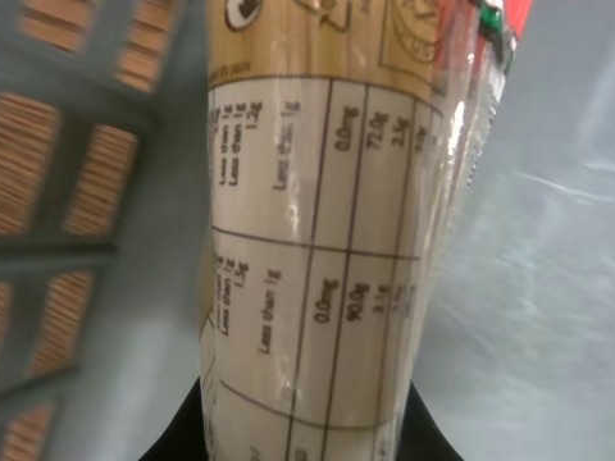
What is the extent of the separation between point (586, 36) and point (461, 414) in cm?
9.7

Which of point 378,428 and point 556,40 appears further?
point 556,40

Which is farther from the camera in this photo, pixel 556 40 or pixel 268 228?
pixel 556 40

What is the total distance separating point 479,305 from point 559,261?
0.070 feet

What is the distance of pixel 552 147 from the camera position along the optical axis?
10.2cm

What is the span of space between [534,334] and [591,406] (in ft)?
0.071

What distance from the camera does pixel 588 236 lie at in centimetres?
10.1

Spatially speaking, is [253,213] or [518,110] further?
[518,110]

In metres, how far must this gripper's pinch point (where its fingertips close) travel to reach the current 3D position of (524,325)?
0.060

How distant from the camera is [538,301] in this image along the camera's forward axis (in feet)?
0.341

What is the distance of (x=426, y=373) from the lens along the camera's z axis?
0.109 metres

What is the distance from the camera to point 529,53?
10.1 cm

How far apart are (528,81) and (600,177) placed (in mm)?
28

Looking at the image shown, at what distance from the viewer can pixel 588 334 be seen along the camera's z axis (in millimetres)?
102

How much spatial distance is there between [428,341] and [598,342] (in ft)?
0.130

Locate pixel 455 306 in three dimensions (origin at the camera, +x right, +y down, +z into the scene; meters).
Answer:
(0.038, 0.019, 0.107)

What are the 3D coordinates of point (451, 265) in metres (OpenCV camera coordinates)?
(0.036, 0.009, 0.107)

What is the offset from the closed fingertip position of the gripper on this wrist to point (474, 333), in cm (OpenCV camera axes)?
(4.7, -0.8, 1.2)

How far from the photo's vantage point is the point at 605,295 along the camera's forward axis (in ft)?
0.333

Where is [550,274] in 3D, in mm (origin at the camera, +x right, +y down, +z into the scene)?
(59, 11, 103)

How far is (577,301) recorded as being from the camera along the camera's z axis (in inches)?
4.03

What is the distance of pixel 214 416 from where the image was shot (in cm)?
6.0
